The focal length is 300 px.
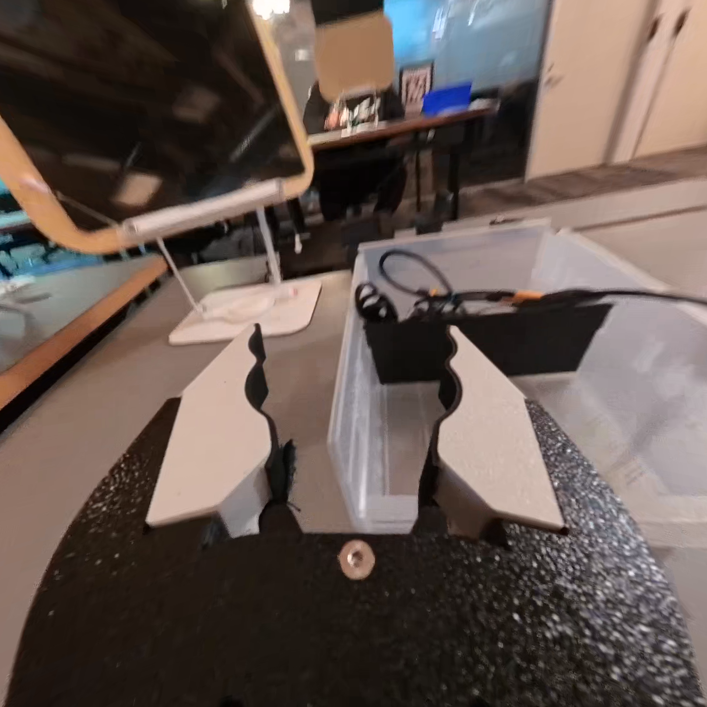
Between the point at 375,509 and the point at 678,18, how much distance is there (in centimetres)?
515.4

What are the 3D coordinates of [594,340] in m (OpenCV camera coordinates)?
(0.209, -0.012, 0.257)

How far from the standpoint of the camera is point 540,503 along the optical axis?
0.203 ft

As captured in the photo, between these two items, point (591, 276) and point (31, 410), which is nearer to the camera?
point (591, 276)

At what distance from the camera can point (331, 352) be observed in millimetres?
369

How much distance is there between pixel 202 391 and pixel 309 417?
0.208 metres

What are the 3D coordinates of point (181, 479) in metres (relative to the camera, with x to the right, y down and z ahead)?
(-0.038, 0.028, 0.066)

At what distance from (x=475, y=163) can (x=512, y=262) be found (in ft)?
13.238

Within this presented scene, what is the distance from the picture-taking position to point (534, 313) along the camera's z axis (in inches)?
9.13

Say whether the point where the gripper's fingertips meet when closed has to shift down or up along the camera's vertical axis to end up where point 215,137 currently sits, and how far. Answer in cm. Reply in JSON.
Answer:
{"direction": "up", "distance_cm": 25.7}

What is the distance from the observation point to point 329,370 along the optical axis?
1.127 feet

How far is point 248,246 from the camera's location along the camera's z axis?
2846 mm

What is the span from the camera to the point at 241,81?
37.7 cm

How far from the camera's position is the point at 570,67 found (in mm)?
3004

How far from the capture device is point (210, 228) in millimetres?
2307

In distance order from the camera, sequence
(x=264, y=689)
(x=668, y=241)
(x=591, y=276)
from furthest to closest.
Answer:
(x=668, y=241)
(x=591, y=276)
(x=264, y=689)

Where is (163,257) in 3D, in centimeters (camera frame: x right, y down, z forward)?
(-44.6, -22.5, 69.7)

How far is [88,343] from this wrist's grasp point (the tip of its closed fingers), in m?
0.578

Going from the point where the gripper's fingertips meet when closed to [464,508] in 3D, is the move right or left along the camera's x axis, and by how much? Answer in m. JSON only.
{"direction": "right", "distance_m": 0.025}

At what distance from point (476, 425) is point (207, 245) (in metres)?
2.690

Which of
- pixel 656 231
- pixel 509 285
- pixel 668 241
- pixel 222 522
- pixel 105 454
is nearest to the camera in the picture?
pixel 222 522

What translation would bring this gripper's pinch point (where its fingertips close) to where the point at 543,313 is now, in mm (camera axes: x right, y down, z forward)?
(148, -16, 79)

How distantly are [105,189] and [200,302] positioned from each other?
0.763 ft

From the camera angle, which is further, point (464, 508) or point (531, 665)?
point (464, 508)

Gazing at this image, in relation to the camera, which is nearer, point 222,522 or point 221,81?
point 222,522

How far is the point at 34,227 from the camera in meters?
1.777

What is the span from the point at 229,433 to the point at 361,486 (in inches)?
4.70
